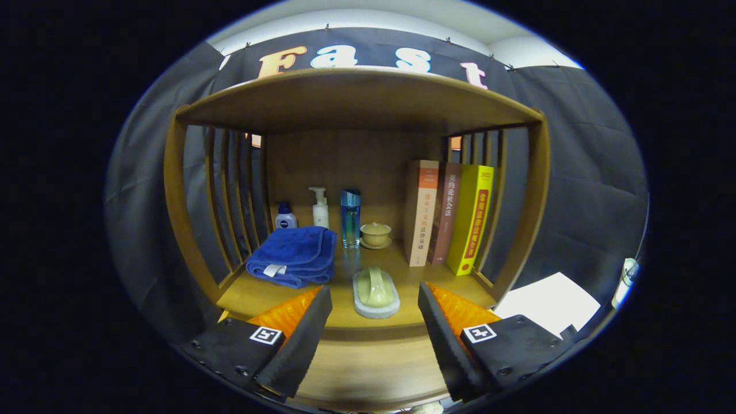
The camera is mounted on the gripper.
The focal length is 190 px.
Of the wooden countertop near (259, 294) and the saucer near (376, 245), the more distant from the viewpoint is the saucer.
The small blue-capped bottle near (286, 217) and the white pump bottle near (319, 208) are 10.4 cm apart.
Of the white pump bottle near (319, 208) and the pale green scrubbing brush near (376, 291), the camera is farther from the white pump bottle.
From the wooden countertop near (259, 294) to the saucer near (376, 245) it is 32.4 cm.
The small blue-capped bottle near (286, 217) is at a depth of 48.6 cm.
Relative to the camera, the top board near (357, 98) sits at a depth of 22.3 cm.
